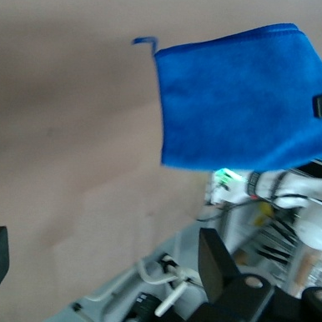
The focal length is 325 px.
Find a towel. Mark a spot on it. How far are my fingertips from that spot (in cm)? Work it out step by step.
Where the fingertips would meet: pixel (103, 247), depth ≈ 16.4 cm
Towel: pixel (242, 100), depth ≈ 41.2 cm
Forward = object depth - fingertip depth = 41.2 - 16.4 = 24.8 cm
Right of the fingertips ≈ 16.2 cm
Down from the fingertips ≈ -9.4 cm
Total distance = √(forward² + right² + down²) = √(24.8² + 16.2² + (-9.4)²) = 31.1 cm
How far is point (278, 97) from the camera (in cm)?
40.5
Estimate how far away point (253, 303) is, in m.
0.096
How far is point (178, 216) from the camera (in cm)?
105.3
